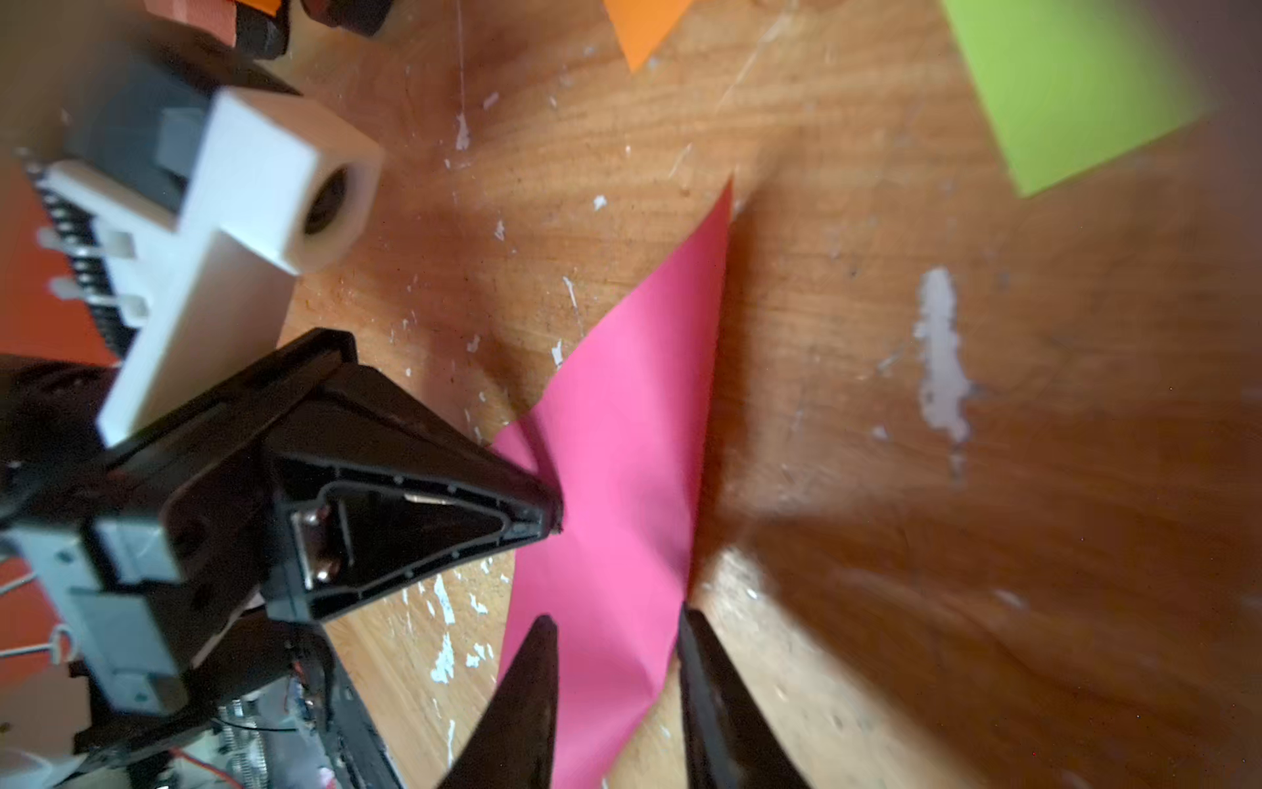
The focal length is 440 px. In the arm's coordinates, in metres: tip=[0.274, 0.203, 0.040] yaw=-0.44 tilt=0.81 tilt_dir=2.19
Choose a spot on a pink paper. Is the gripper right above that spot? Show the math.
Pink paper: at (611, 436)
Where the gripper would land: (687, 589)
Offset right in the picture ≈ -0.025 m
Offset up in the picture ≈ 0.034 m
Picture right, in the arm's axes = (cos(yaw), sin(yaw)) = (cos(-0.44), sin(-0.44)) = (0.905, -0.426)
Picture up, in the arm's axes = (-sin(yaw), cos(yaw)) = (0.426, 0.905)
Move = offset right × picture right + offset up × picture up = -0.025 × (0.905, -0.426) + 0.034 × (0.426, 0.905) = (-0.008, 0.041) m
New position = tip + move = (0.274, 0.203) + (-0.008, 0.041) = (0.266, 0.244) m
Length of the move = √((-0.008)² + 0.041²) = 0.042 m
Lined up (within 0.02 m)? 0.042 ≥ 0.02, so no
